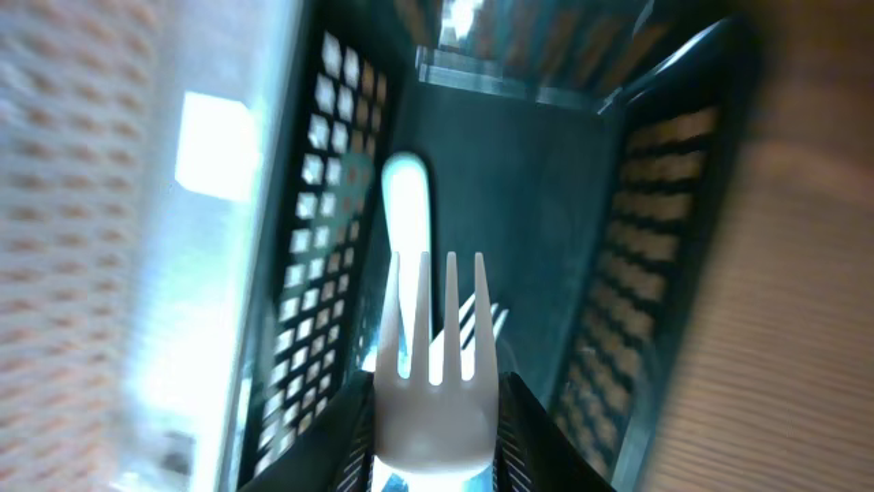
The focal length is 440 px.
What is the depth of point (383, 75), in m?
0.18
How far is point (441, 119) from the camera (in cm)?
20.2
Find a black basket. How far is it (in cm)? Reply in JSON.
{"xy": [575, 134], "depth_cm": 19.4}
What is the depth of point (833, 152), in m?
0.18
